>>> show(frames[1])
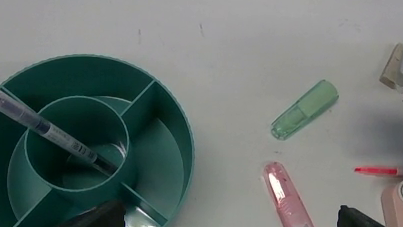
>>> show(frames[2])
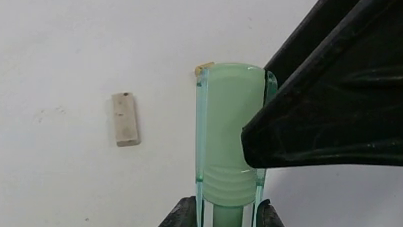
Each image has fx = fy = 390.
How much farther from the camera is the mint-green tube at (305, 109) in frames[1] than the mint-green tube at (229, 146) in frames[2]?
0.268 metres

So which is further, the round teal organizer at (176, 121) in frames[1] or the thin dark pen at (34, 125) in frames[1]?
the round teal organizer

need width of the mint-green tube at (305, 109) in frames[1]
approx. 0.025 metres

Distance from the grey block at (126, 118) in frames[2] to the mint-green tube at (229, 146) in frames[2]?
approx. 0.266 metres

